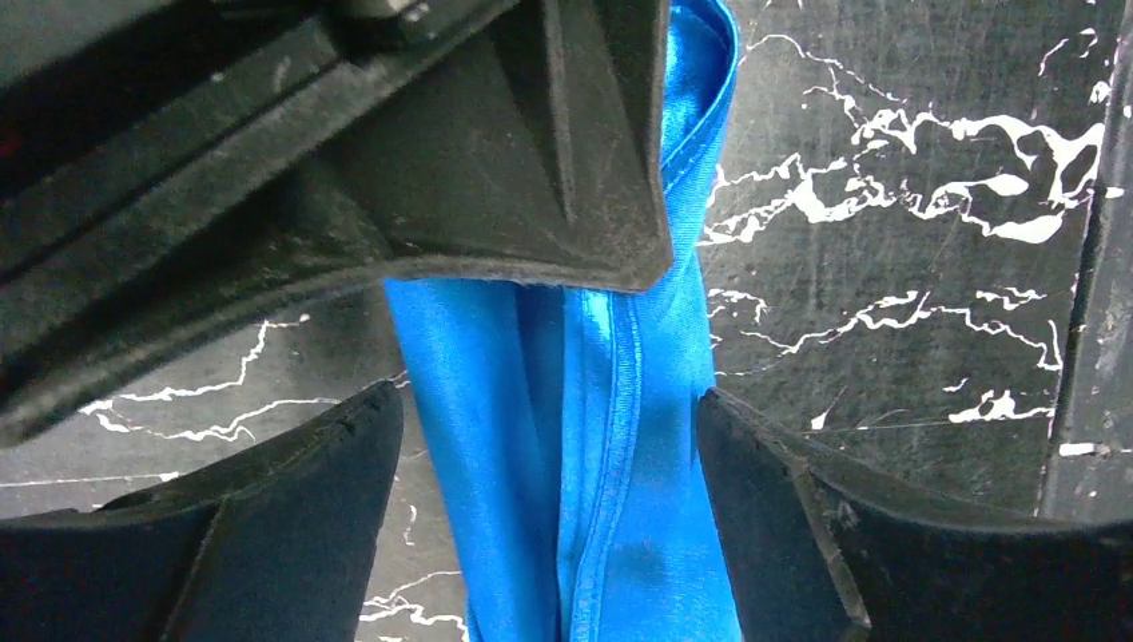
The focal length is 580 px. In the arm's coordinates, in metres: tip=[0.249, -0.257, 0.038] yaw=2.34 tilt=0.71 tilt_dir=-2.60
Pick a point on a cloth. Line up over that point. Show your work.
Cloth: pixel (560, 373)
Where the gripper would land: (540, 384)
Offset right in the image ≈ 0.005 m
Offset up in the image ≈ 0.004 m
Image right, in the arm's axes = (cos(yaw), sin(yaw)) = (cos(2.34), sin(2.34)) = (-0.696, 0.718)
Image up, in the arm's axes = (-sin(yaw), cos(yaw)) = (-0.718, -0.696)
Move = offset right × image right + offset up × image up = 0.005 × (-0.696, 0.718) + 0.004 × (-0.718, -0.696) = (-0.006, 0.001) m
Target = tip + move = (0.249, -0.257) + (-0.006, 0.001) = (0.243, -0.256) m
Length of the move = √((-0.006)² + 0.001²) = 0.006 m
Lined up before the move (within 0.02 m)? 0.006 < 0.02, so yes
